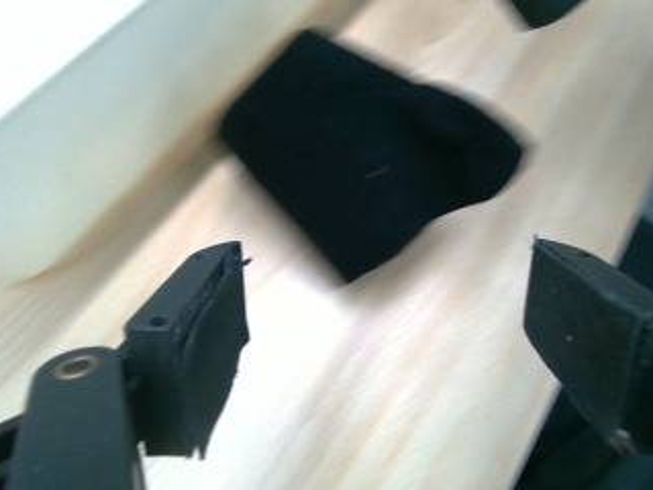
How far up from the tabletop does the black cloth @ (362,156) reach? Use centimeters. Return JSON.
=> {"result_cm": 5.4}
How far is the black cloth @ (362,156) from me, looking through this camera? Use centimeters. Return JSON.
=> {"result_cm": 17.0}
